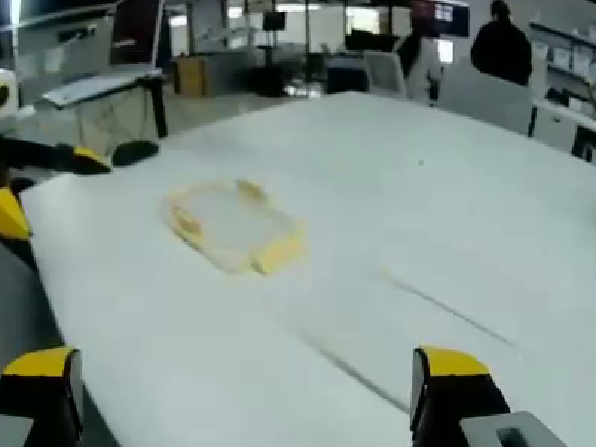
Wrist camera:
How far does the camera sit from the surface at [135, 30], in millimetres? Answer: Looks like 634mm.
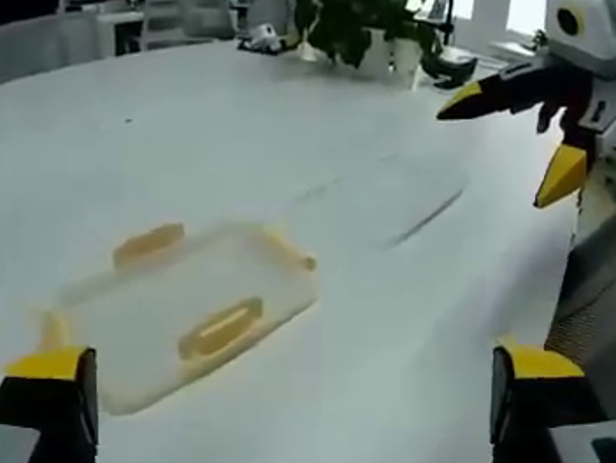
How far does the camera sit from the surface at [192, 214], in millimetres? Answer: Looks like 338mm.
